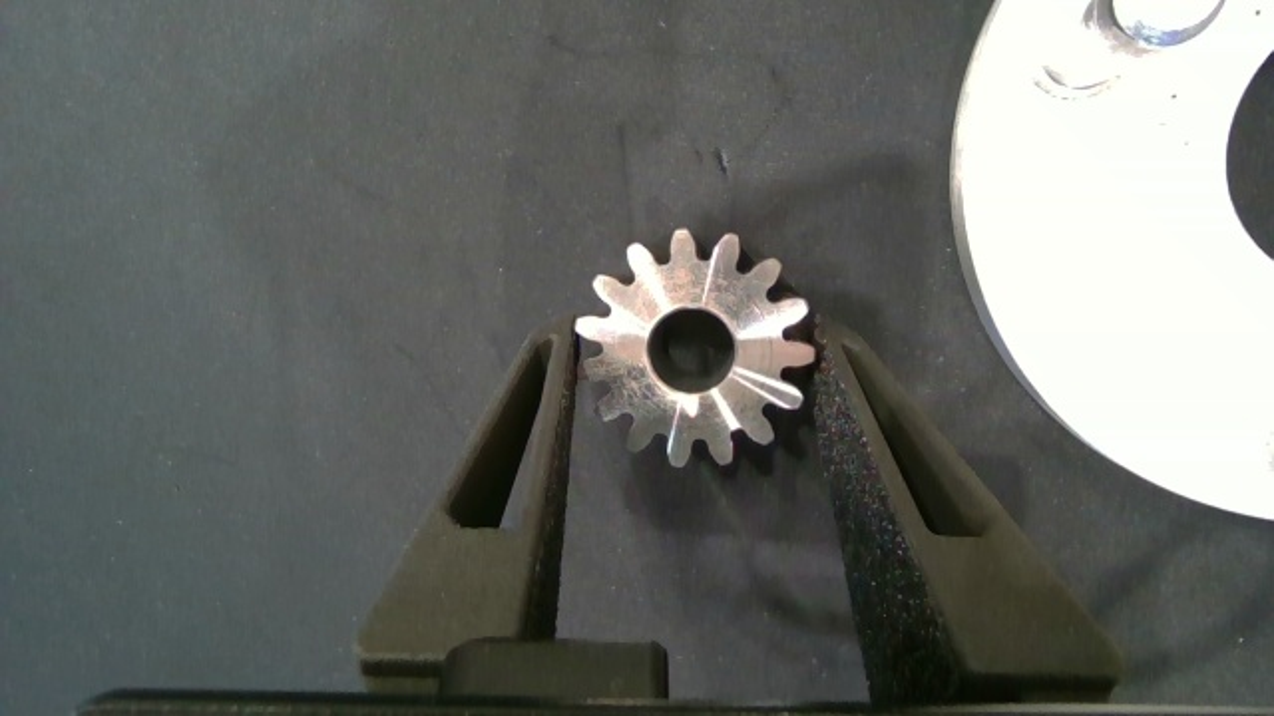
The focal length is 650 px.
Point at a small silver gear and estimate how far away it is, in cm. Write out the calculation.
Pixel: (747, 378)
Edges: (597, 381), (807, 311)
Apparent size = sqrt((807 - 597)^2 + (381 - 311)^2) = 221 px
Real size: about 4.1 cm
Distance = focal length * real size / apparent size = 650 * 4.1 / 221 = 12.1 cm
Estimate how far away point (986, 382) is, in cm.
13.0
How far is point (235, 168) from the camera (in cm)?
14.4
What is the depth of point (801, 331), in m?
0.131
